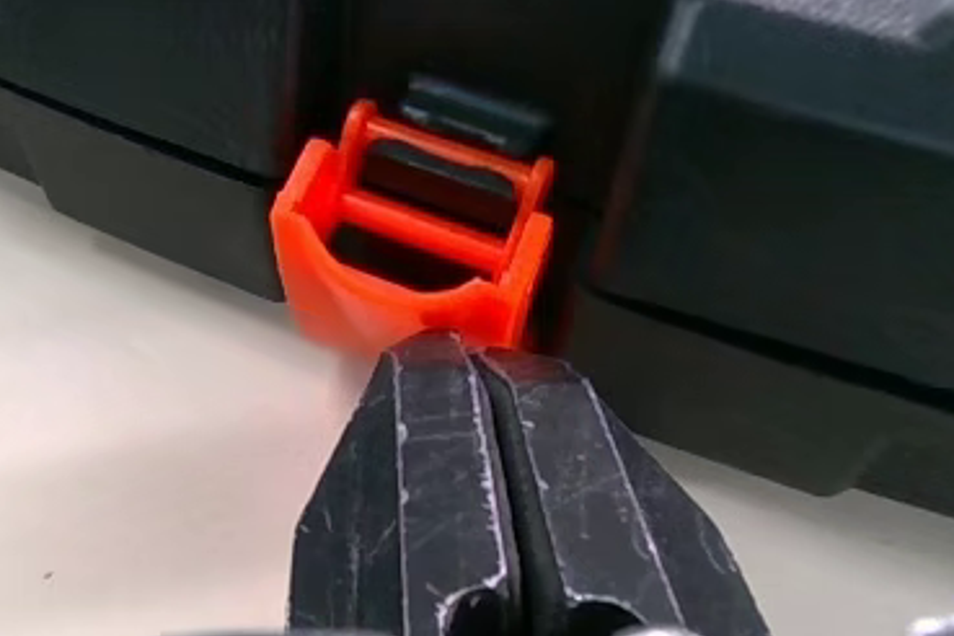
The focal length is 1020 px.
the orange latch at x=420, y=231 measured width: 2.6 cm
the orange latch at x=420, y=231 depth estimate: 10.0 cm
